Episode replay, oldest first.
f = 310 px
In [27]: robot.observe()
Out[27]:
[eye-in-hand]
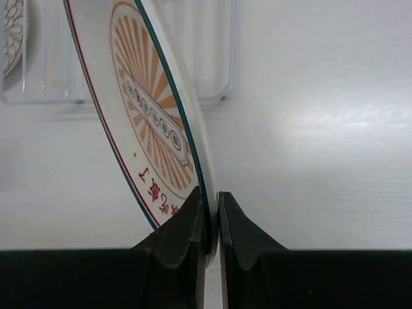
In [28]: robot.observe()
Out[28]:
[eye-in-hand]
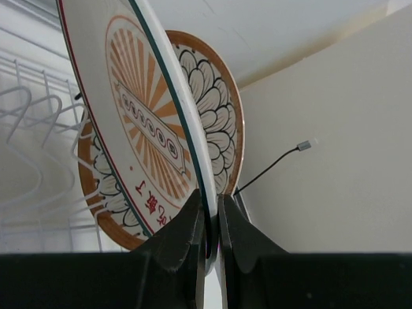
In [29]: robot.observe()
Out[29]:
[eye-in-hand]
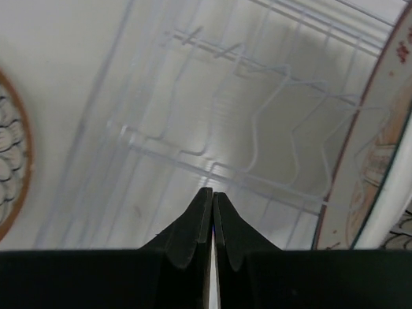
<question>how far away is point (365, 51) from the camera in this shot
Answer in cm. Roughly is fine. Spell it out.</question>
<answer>Thirty-one centimetres</answer>
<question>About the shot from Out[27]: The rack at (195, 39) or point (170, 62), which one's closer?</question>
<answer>Point (170, 62)</answer>
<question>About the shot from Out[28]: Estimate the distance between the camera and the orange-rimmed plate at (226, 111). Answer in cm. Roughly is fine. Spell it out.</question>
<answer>Twenty-five centimetres</answer>
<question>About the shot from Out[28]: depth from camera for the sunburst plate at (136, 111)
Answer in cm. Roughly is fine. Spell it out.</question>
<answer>Eighteen centimetres</answer>
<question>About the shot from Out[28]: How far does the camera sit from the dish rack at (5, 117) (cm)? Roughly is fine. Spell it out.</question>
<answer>Thirty centimetres</answer>
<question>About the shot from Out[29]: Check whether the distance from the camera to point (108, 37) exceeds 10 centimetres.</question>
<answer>Yes</answer>
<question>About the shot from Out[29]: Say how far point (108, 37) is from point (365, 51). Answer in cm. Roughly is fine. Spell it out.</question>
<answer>Twenty-five centimetres</answer>
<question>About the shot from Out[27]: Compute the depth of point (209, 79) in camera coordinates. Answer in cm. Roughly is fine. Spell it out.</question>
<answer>Forty-three centimetres</answer>
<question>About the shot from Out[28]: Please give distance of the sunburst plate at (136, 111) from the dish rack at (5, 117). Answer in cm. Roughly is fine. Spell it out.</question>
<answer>Nineteen centimetres</answer>
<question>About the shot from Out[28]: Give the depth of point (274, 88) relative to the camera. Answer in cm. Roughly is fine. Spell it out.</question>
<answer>Ninety-one centimetres</answer>
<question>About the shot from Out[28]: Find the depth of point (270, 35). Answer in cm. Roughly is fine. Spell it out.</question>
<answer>Seventy-five centimetres</answer>
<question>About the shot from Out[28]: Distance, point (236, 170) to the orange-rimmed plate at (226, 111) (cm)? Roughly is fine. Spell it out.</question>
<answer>Five centimetres</answer>
